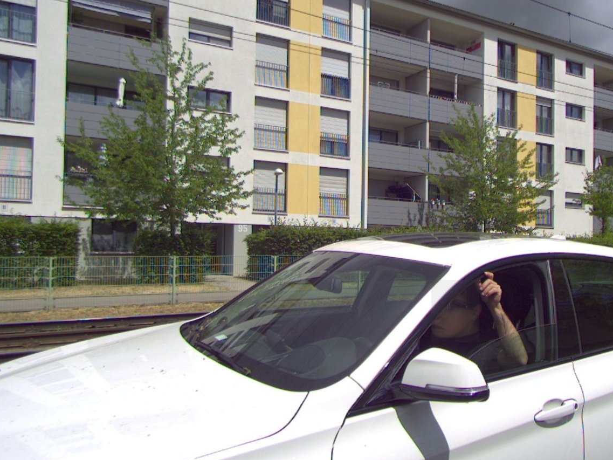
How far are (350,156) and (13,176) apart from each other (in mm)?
14056

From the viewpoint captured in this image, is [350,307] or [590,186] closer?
[350,307]

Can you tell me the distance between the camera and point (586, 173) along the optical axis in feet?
95.5

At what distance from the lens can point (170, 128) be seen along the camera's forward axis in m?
18.2

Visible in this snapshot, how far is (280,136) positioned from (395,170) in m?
7.37

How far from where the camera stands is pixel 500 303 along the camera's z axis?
2321 millimetres

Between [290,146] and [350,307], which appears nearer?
[350,307]

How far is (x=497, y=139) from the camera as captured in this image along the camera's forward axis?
25.4m

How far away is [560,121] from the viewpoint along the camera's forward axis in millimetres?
32566

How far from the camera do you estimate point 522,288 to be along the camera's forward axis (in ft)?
7.31

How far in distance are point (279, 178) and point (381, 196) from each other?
5655mm

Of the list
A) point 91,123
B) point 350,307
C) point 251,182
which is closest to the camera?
point 350,307

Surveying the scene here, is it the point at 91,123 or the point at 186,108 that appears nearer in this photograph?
the point at 186,108

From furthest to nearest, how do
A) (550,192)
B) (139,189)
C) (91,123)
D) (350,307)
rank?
1. (550,192)
2. (91,123)
3. (139,189)
4. (350,307)

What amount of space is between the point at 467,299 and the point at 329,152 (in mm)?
23312

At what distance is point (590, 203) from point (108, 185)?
25.4 metres

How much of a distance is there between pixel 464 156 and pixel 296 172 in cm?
789

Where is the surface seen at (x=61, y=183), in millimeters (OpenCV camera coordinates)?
(-9023, -1636, 20259)

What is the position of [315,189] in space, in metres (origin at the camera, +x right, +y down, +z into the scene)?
(0.48, -1.84, 24.93)

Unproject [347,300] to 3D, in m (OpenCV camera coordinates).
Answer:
(0.26, 0.43, 3.34)

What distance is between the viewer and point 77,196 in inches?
809

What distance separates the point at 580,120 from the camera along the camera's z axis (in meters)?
33.4

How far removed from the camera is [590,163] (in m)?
34.5
